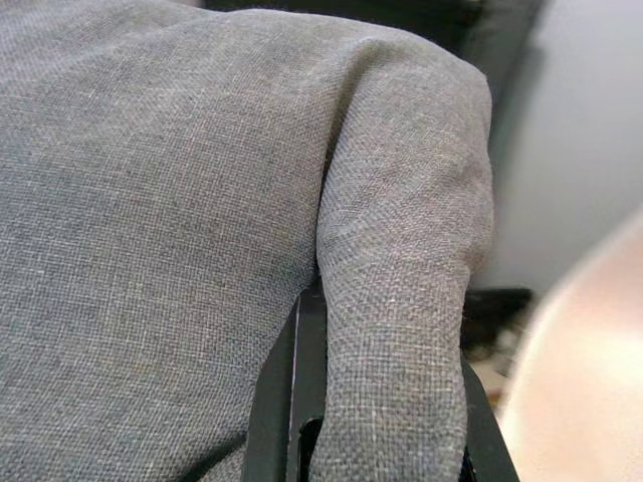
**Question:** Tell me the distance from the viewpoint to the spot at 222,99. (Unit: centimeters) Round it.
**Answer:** 10cm

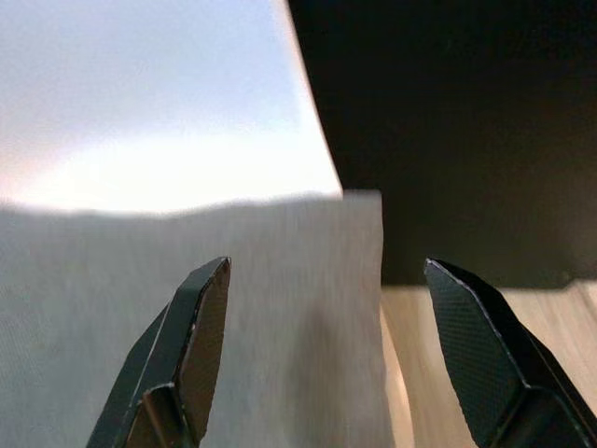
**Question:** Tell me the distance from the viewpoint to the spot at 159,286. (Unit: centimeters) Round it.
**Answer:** 20cm

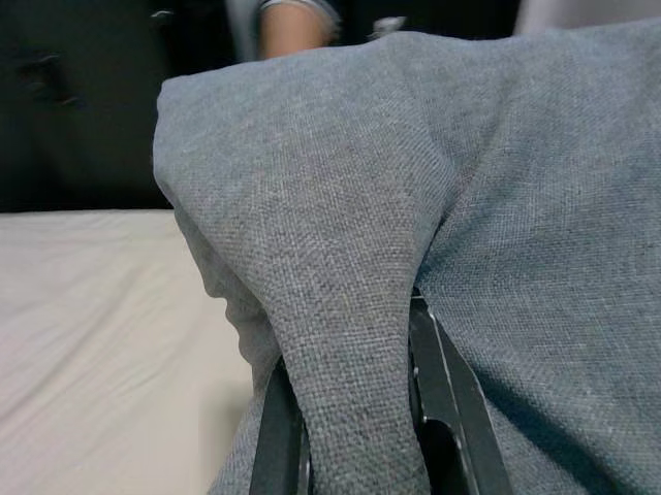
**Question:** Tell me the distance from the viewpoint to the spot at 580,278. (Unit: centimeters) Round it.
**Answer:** 10cm

